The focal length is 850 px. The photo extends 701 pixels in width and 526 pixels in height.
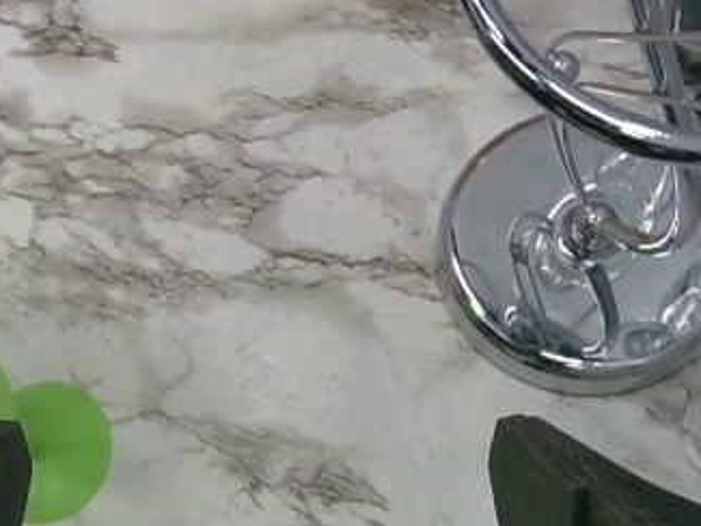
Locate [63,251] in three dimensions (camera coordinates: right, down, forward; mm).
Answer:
(-164, -7, 474)

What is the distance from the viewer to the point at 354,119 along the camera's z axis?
0.481m

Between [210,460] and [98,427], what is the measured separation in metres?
0.064

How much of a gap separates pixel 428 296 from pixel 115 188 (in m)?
0.190

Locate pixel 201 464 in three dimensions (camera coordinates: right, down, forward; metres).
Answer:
(-0.076, 0.103, 0.423)

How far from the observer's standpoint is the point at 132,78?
50.9 centimetres

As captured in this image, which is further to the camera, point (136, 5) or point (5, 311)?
point (136, 5)

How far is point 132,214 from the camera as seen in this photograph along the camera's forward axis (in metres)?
0.477

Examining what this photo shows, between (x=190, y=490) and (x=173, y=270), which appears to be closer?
(x=190, y=490)

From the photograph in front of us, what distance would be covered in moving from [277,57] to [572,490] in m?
0.426

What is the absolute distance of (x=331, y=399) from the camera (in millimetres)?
427

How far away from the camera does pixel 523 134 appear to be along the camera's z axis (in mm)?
446

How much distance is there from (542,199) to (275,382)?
163mm

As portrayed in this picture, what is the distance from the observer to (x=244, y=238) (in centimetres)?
46.4

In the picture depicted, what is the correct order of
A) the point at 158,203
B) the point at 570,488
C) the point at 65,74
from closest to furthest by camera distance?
1. the point at 570,488
2. the point at 158,203
3. the point at 65,74

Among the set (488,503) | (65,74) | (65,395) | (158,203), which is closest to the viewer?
(488,503)

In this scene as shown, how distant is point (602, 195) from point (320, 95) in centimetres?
16.6

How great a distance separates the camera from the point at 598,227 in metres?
0.400

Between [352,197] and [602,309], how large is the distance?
14.3cm

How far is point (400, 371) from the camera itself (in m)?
0.428

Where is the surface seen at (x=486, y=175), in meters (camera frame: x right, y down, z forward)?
(0.068, -0.044, 0.440)

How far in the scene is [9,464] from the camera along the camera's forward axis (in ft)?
0.442

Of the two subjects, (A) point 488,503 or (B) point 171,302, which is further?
(B) point 171,302
